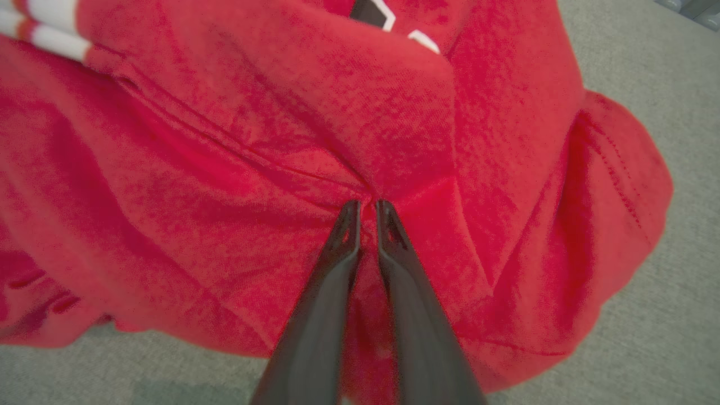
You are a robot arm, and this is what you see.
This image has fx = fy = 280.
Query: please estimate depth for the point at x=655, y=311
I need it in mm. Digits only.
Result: 105
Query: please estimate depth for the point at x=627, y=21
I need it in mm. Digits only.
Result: 149
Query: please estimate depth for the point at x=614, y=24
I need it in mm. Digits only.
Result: 147
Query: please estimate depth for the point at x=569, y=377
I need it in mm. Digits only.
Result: 99
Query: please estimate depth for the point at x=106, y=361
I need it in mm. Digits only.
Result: 102
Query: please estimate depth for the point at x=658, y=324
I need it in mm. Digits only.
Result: 104
